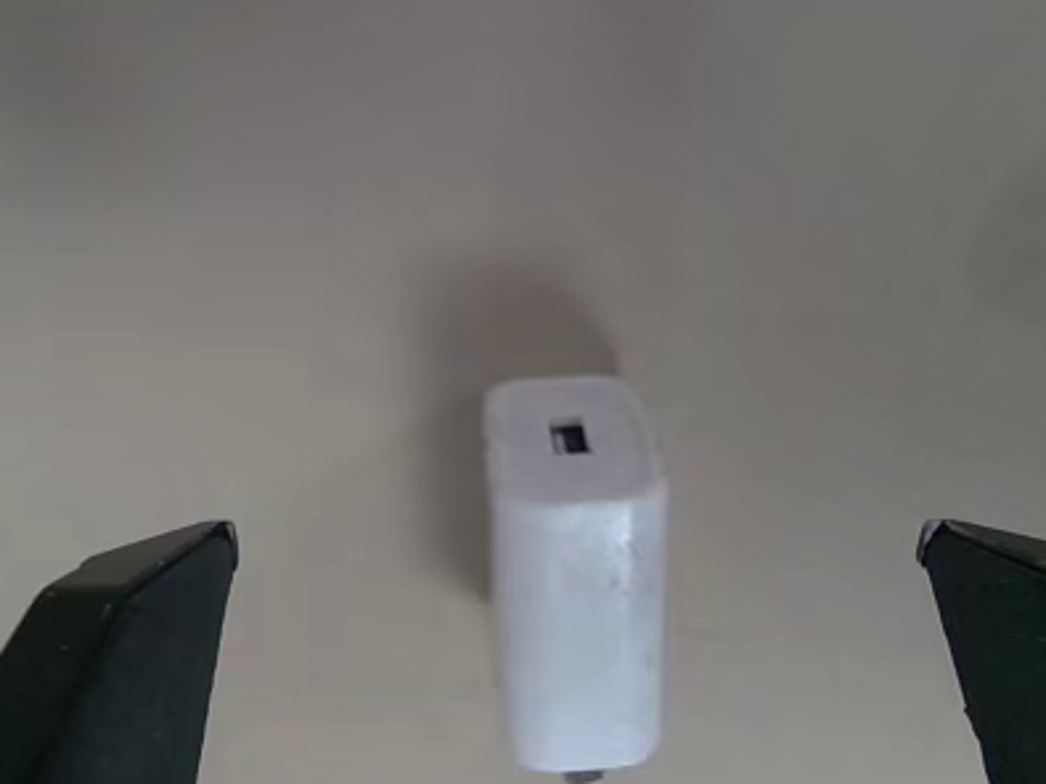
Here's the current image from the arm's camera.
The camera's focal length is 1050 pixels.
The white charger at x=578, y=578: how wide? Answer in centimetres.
2.2
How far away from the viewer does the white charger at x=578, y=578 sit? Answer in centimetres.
12.9
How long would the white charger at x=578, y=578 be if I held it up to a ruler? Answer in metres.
0.055
